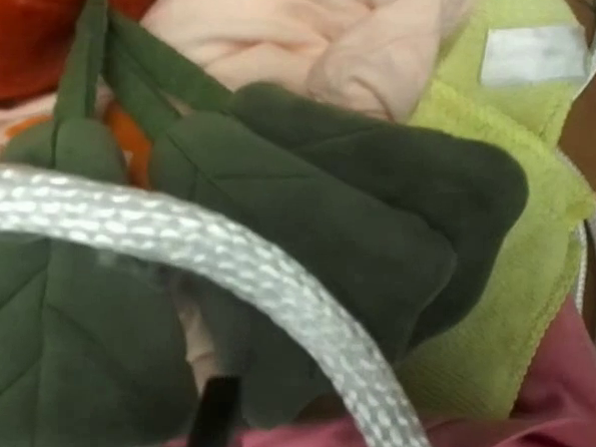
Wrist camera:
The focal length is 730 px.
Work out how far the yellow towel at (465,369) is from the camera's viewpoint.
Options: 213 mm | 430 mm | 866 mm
213 mm

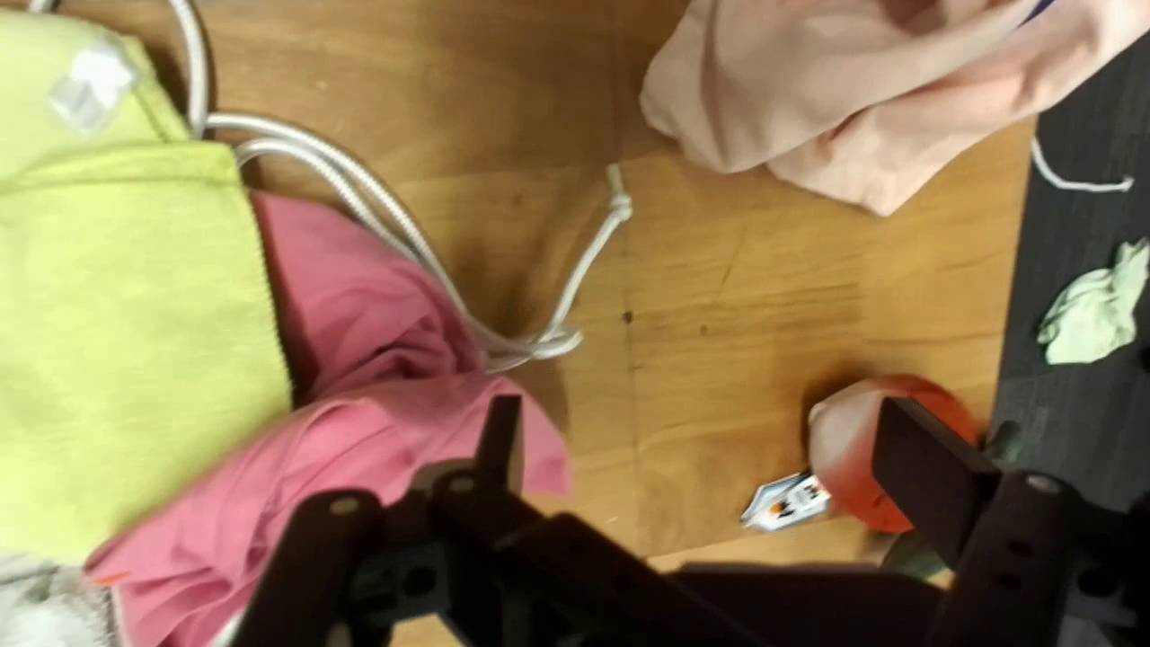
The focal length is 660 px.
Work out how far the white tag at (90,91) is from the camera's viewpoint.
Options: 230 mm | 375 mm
230 mm

